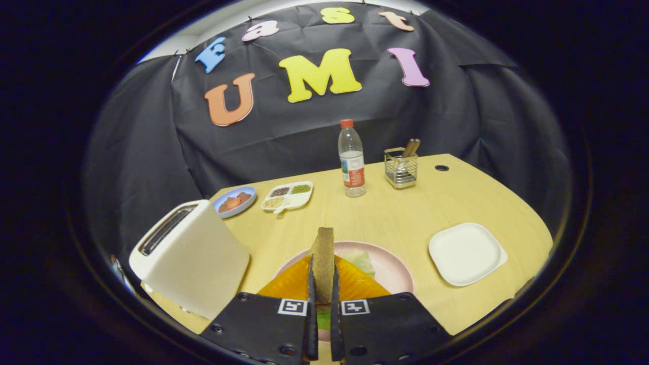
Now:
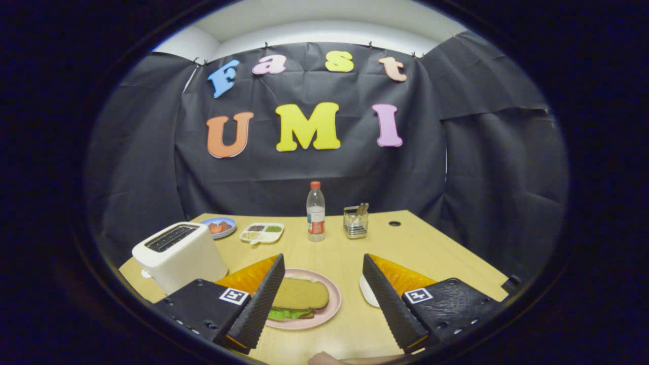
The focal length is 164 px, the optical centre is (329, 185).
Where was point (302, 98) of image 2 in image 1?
[306, 49]
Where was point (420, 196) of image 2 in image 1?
[456, 140]
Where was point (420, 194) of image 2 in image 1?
[457, 138]
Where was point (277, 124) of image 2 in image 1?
[284, 77]
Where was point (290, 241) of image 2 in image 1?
[324, 201]
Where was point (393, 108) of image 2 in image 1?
[411, 51]
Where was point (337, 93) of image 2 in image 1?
[344, 40]
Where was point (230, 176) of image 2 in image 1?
[242, 141]
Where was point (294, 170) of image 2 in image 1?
[314, 119]
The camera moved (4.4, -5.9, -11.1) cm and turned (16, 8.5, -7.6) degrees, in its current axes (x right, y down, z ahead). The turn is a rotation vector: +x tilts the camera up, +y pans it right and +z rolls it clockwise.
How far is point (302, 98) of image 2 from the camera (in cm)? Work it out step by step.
In image 1: (306, 49)
Lens distortion: too large to triangulate
Estimated depth ≈ 79.9 cm
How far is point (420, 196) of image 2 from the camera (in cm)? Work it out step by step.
In image 1: (456, 140)
Lens distortion: too large to triangulate
Estimated depth ≈ 90.7 cm
